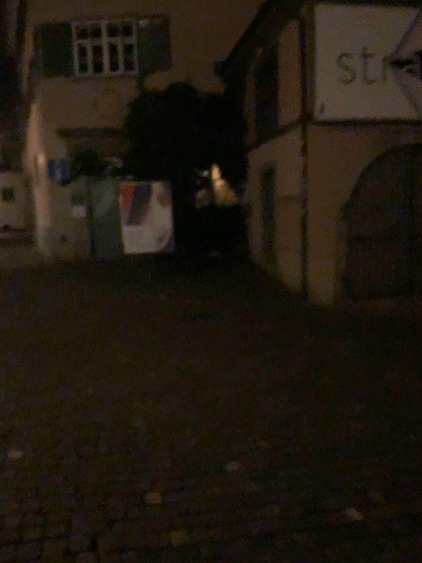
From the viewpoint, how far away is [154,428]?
336 centimetres

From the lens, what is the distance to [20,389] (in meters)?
3.96

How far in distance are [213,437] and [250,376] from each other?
1280mm

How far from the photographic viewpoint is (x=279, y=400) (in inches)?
155

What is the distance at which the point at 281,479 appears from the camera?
9.18 feet

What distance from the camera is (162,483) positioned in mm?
2701

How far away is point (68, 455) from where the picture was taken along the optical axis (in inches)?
116

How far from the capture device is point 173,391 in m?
4.04

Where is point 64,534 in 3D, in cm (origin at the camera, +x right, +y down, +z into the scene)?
(-68, 121, 223)

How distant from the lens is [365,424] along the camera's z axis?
3549 millimetres

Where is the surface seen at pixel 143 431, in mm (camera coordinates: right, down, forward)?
(-466, 1080, 3311)

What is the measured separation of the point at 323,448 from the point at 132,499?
52.2 inches

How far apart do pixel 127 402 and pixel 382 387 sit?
89.6 inches

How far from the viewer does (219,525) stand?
7.76ft

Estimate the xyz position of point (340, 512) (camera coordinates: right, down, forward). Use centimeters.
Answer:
(69, 125, 251)
